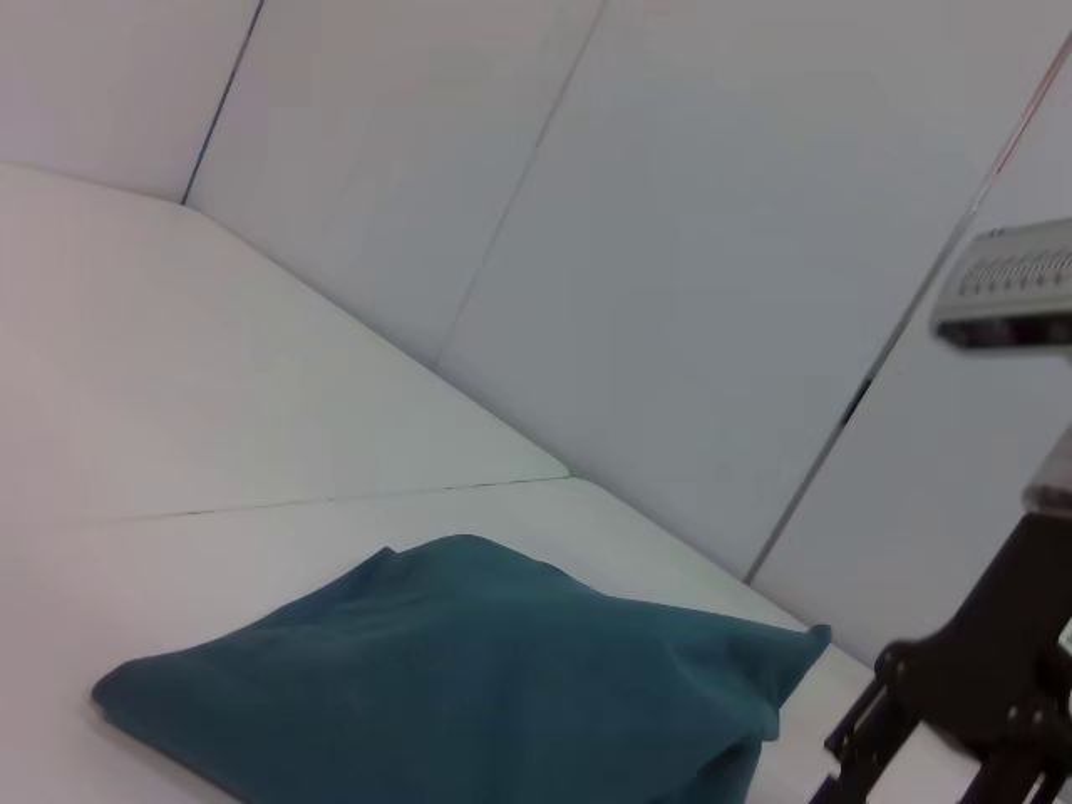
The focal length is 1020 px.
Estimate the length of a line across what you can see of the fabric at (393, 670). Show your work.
Actual span ≈ 33.0 cm
Edge pixels: (114, 670), (806, 670)
Apparent span = 806 - 114 = 692 px
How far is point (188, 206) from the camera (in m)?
1.199
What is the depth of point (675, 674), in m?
0.415
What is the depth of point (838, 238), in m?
0.839
